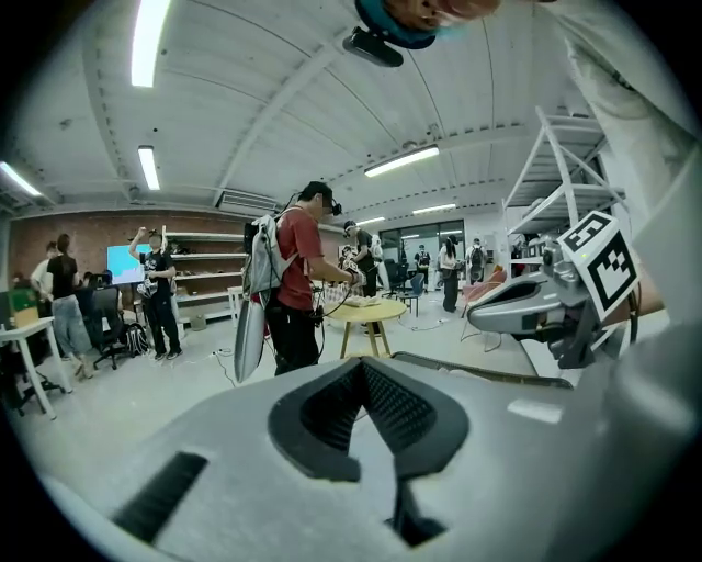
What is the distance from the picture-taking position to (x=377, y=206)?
4854mm

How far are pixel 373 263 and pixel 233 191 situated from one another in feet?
10.660

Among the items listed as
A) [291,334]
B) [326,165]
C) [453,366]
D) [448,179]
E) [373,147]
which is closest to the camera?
[453,366]

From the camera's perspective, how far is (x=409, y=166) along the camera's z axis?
2.779 metres

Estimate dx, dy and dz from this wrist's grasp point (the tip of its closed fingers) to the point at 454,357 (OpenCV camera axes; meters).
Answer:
(1.058, 0.822, 1.444)

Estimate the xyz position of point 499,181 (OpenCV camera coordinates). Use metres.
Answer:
(3.376, -2.263, 2.865)

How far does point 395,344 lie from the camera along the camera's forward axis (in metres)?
2.050

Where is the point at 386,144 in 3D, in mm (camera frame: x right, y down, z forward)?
(466, -2082, 2169)

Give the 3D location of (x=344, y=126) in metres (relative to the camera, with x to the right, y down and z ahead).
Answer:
(-0.161, -2.036, 1.784)

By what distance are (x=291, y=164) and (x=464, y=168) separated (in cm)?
335.7

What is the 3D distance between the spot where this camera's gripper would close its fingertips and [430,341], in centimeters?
225.5

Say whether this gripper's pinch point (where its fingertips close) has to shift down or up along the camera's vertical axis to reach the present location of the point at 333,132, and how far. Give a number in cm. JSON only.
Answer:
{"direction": "up", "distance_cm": 208.8}

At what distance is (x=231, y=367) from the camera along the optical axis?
1463 mm

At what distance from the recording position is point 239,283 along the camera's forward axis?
347.1 cm

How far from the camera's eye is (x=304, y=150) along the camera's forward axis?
7.273 feet

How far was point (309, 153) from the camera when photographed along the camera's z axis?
7.510 feet

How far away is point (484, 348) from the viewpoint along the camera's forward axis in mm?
1584

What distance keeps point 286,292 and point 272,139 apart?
2468 mm

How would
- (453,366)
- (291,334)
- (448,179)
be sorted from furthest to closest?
(448,179) > (291,334) > (453,366)

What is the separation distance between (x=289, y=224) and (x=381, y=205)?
4.581m

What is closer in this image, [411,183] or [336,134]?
[336,134]

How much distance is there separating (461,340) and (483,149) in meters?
3.106

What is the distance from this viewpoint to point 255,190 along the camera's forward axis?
3.165m

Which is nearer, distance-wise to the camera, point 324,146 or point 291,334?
point 291,334

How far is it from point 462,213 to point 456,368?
5.413 meters

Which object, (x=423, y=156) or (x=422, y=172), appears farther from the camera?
(x=422, y=172)

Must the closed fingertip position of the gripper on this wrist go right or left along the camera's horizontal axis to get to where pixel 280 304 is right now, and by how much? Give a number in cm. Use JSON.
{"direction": "left", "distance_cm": 39.8}
